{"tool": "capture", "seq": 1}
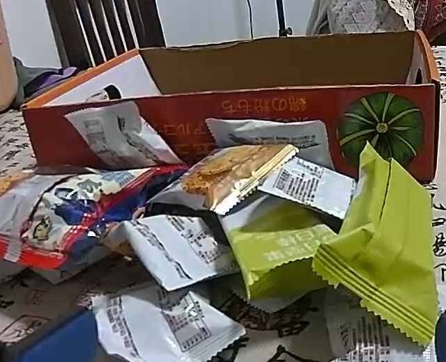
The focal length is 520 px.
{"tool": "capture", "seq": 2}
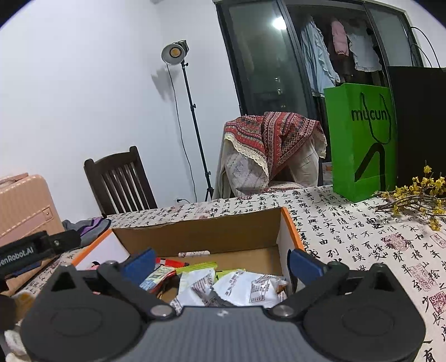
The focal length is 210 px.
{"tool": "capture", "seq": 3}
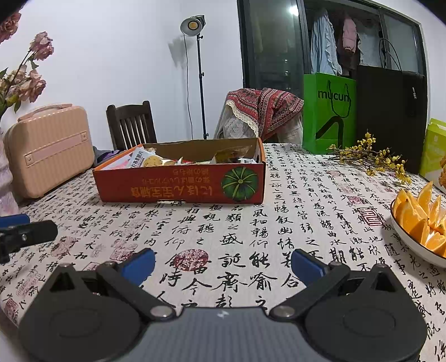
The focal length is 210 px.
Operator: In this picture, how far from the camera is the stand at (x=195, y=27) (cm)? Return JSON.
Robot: {"value_cm": 142.2}
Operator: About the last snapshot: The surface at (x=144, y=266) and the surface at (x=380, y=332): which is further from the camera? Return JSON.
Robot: {"value": "surface at (x=144, y=266)"}
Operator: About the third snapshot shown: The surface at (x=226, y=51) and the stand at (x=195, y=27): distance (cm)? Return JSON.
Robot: {"value_cm": 42.4}
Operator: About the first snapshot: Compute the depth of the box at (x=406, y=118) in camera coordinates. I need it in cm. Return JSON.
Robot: {"value_cm": 32.3}
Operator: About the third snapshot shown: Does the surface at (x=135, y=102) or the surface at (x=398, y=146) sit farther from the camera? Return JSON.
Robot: {"value": "surface at (x=135, y=102)"}
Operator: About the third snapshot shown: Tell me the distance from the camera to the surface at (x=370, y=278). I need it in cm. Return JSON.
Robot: {"value_cm": 6.2}
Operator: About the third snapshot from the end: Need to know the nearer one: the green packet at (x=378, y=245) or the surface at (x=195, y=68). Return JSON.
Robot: {"value": "green packet at (x=378, y=245)"}
